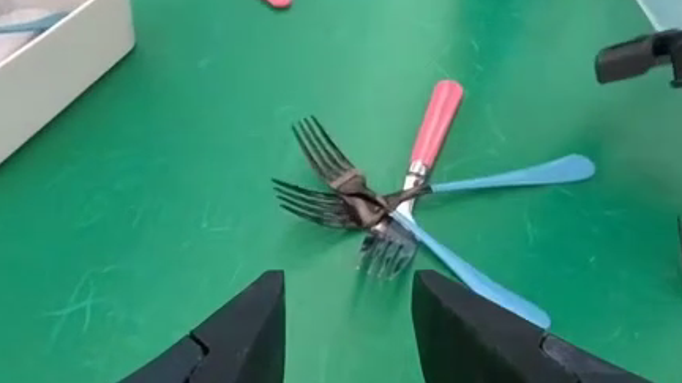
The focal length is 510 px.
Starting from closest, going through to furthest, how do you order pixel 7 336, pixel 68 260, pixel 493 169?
pixel 7 336, pixel 68 260, pixel 493 169

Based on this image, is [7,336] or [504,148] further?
[504,148]

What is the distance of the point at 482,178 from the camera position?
31.1cm

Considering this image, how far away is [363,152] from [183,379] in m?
0.27

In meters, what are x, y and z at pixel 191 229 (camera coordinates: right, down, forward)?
(-0.082, 0.021, 0.275)

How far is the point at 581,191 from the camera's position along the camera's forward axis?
0.32 metres

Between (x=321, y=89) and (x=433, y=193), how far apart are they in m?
0.12

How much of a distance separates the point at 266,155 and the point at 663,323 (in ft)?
0.76

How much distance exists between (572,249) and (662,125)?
14.5 cm

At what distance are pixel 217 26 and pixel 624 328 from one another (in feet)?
1.16

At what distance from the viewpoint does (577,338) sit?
0.25 metres

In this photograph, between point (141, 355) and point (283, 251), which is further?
point (283, 251)

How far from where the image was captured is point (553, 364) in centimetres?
6.7

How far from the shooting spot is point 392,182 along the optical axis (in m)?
0.31

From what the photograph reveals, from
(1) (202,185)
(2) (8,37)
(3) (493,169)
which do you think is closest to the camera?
(1) (202,185)

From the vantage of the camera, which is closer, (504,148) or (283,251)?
(283,251)

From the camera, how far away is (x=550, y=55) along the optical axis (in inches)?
16.32

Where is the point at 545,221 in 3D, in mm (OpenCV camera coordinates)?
(115, 17, 297)

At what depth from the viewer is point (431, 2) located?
46.2cm

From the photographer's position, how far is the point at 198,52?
1.278 ft

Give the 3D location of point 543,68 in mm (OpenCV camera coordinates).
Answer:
(153, -93, 402)

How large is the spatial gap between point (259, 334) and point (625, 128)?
355 mm

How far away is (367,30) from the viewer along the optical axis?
1.391ft
